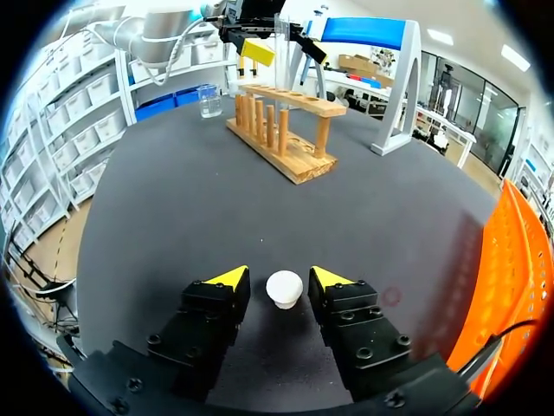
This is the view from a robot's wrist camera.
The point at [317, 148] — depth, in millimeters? 219 mm from the camera.
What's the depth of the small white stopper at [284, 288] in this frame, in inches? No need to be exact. Somewhere near 4 in.
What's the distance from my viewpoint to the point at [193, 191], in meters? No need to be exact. Depth: 0.20 m.
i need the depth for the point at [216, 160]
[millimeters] Looks like 251 mm.
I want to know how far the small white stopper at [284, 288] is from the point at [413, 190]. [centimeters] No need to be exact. 22 cm
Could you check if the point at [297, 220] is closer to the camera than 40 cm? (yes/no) yes
